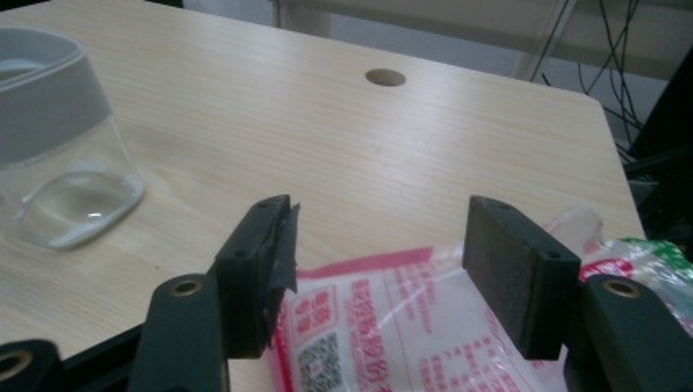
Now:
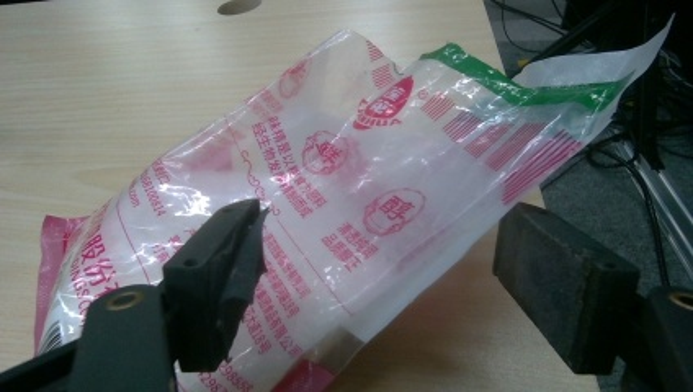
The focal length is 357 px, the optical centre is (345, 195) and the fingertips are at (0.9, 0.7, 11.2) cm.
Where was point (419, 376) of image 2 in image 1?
out of view
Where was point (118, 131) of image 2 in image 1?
[284, 175]
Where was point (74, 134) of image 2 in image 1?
[243, 164]
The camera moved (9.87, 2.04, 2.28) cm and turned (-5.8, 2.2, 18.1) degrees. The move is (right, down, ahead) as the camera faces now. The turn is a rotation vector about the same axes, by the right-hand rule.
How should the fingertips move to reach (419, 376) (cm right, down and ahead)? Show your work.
Match in image 1: out of view, so can't triangulate
Depth by eye ≈ 12.9 cm
Right of the camera = (x - centre x) × depth / focal length = (419 - 345) × 12.9 / 357 = 2.7 cm
Down from the camera = (y - centre y) × depth / focal length = (376 - 195) × 12.9 / 357 = 6.5 cm
From the fingertips = (right, down, depth) - fingertips = (2.7, 6.5, 12.9) - (0.9, 0.7, 11.2) = (1.8, 5.8, 1.7) cm
Between the fingers? no
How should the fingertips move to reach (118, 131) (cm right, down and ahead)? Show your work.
Match in image 1: (284, 175)
Lens distortion: small
Without the rotation = (284, 175) rotated by (5.8, -2.2, -18.1) degrees = (260, 161)
Shift in x = 260 - 118 = 142 px
Pixels from centre = 260 - 345 = -85 px
Depth = (focal length × move right - pixels from centre × move ahead) / shift = (357 × 9.87 - (-85) × 2.28) / 142 = (3523.59 - (-193.8)) / 142 = 3717.39 / 142 = 26.2 cm
Right of the camera ≈ -16.9 cm
Down from the camera ≈ -4.8 cm
From the fingertips = (right, down, depth) - fingertips = (-16.9, -4.8, 26.2) - (0.9, 0.7, 11.2) = (-17.8, -5.5, 15.0) cm
Between the fingers? no
